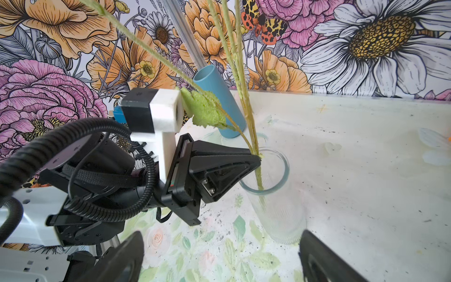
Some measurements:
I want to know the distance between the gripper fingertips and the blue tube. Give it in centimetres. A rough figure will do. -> 39 centimetres
